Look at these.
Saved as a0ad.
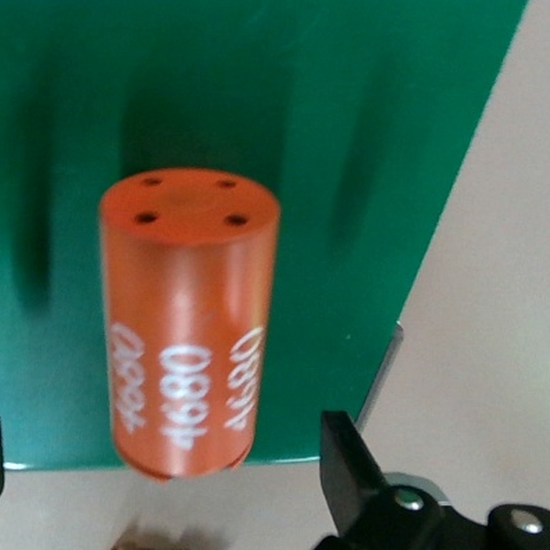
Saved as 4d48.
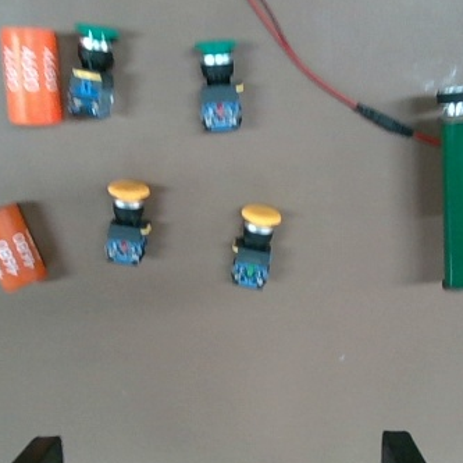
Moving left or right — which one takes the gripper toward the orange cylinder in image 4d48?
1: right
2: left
2: left
